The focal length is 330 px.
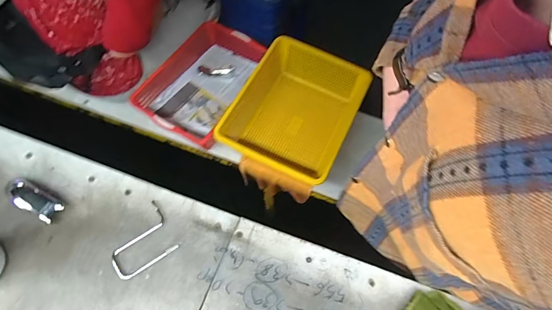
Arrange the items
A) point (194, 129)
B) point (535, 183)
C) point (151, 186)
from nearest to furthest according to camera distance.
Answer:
point (535, 183) < point (151, 186) < point (194, 129)

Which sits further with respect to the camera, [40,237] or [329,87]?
[329,87]

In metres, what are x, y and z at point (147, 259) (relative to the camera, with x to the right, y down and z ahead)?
(-0.189, 0.157, 0.508)

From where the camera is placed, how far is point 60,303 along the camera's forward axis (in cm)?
49.0

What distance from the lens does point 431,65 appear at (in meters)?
0.253

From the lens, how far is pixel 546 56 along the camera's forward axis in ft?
0.471

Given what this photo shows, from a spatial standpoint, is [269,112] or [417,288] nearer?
[417,288]

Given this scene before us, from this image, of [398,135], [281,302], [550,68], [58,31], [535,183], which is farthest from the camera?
[58,31]

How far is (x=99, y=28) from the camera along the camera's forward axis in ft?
2.737

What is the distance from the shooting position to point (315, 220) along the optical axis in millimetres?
1592

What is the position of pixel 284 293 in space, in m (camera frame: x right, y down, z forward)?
(0.014, 0.205, 0.488)

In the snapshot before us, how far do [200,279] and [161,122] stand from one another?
54.1 cm

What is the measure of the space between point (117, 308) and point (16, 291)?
0.143m

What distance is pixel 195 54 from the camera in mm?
1110

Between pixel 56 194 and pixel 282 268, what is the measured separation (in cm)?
37.6

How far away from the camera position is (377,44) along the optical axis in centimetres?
204.0

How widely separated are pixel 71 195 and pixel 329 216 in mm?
1218

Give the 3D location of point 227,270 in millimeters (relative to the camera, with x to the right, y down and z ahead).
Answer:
(-70, 174, 503)

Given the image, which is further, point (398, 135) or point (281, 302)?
point (281, 302)

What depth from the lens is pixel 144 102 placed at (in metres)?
1.037

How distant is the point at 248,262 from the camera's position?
19.93 inches

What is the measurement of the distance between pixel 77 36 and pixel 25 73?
0.566 feet

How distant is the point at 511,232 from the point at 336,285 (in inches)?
13.87
